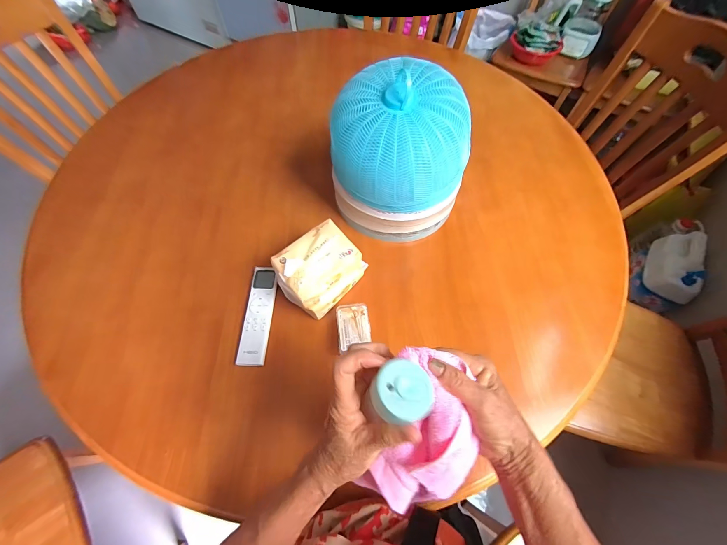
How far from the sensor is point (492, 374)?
0.28m

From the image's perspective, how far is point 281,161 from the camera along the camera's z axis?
2.273 feet

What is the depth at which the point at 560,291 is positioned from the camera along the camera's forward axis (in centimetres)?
56.5

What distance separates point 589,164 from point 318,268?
67.4 cm

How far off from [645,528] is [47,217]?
1.95 metres

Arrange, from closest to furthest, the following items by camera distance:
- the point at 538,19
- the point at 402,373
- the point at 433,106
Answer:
the point at 402,373 → the point at 433,106 → the point at 538,19

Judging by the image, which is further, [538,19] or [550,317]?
[538,19]

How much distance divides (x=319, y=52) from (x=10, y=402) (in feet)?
5.41

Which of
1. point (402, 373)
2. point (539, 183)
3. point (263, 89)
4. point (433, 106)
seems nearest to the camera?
point (402, 373)

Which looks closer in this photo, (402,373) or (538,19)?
(402,373)

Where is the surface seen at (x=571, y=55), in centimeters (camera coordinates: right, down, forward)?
(90.9, -94.5, 134.9)

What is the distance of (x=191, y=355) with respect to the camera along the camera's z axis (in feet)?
1.68

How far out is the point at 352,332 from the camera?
1.650ft

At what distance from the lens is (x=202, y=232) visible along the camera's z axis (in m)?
0.61

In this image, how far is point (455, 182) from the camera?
53.0 cm

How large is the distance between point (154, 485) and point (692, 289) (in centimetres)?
150.7

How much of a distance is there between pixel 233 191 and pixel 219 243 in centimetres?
12.3

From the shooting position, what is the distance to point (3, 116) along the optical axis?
0.84m

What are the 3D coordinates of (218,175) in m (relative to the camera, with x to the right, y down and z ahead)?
(-0.309, -0.207, 0.664)

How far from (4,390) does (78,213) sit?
1.10m

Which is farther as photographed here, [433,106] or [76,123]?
[76,123]

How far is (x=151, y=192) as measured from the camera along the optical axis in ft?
2.06

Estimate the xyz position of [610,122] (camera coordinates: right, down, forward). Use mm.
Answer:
(747, -454, 936)
